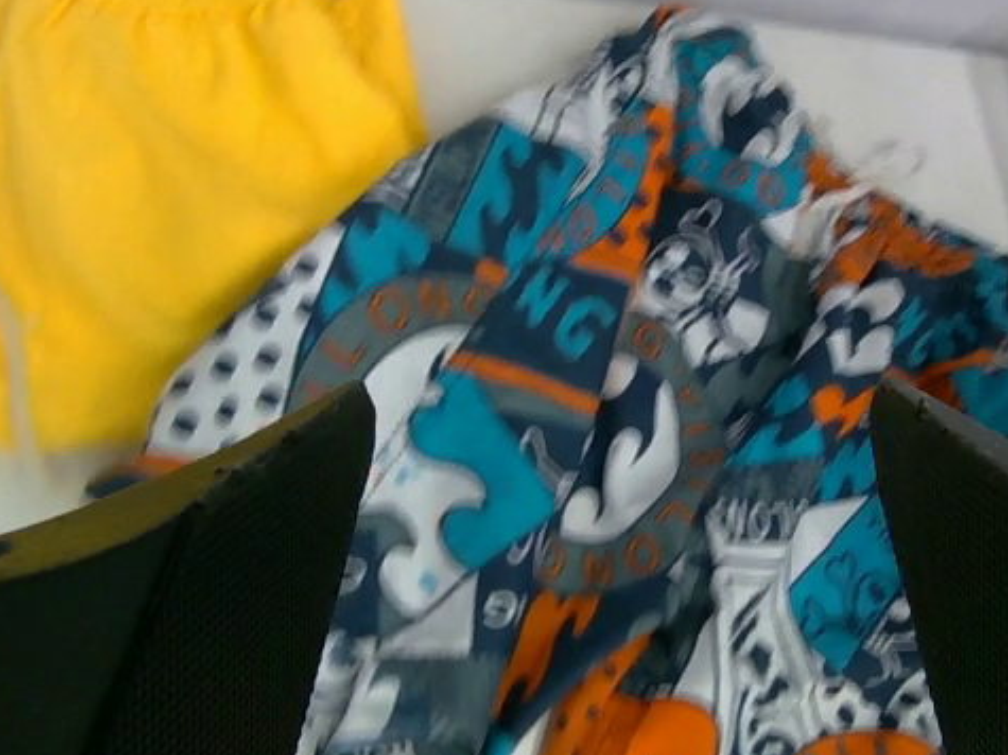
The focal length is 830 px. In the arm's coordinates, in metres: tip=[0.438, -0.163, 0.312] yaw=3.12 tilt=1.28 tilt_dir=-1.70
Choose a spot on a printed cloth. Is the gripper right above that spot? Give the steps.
Printed cloth: pixel (614, 327)
Spot straight below the gripper: (411, 542)
Gap right in the image: about 0.099 m
Gap up in the image: about 0.119 m
Image right, in the arm's axes = (cos(yaw), sin(yaw)) = (cos(3.12), sin(3.12)) = (-1.000, 0.022)
Image up, in the arm's axes = (-sin(yaw), cos(yaw)) = (-0.022, -1.000)
Move = gap right * image right + gap up * image up = 0.099 * (-1.000, 0.022) + 0.119 * (-0.022, -1.000) = (-0.102, -0.117) m
Target = tip + move = (0.438, -0.163) + (-0.102, -0.117) = (0.336, -0.280) m
Distance to move = sqrt((-0.102)^2 + (-0.117)^2) = 0.155 m
Lined up (within 0.02 m)? 0.155 >= 0.02, so no
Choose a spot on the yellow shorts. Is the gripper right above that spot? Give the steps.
Yellow shorts: pixel (162, 109)
Spot straight below the gripper: (411, 542)
Gap right in the image: about -0.140 m
Gap up in the image: about 0.193 m
Image right, in the arm's axes = (cos(yaw), sin(yaw)) = (cos(3.12), sin(3.12)) = (-1.000, 0.022)
Image up, in the arm's axes = (-sin(yaw), cos(yaw)) = (-0.022, -1.000)
Move = gap right * image right + gap up * image up = -0.140 * (-1.000, 0.022) + 0.193 * (-0.022, -1.000) = (0.136, -0.196) m
Target = tip + move = (0.438, -0.163) + (0.136, -0.196) = (0.574, -0.359) m
Distance to move = sqrt(0.136^2 + (-0.196)^2) = 0.239 m
Lined up (within 0.02 m)? 0.239 >= 0.02, so no
